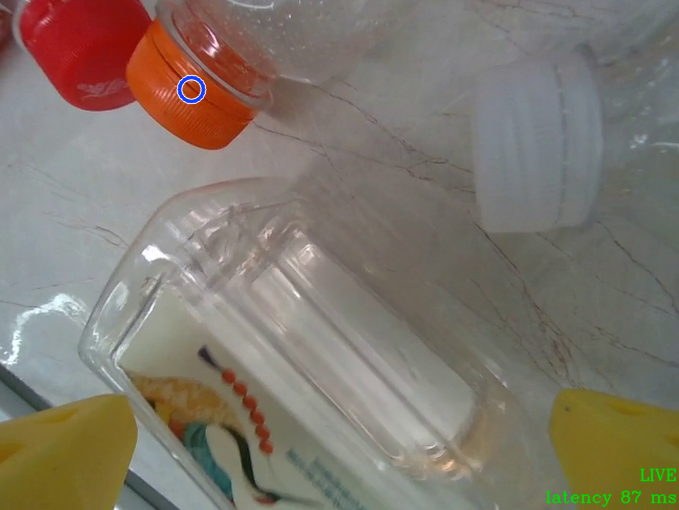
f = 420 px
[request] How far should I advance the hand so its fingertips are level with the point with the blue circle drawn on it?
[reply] approximately 30 millimeters
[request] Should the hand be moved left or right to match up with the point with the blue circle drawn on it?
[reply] left
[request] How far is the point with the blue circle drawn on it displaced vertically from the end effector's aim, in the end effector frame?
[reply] up by 65 millimeters
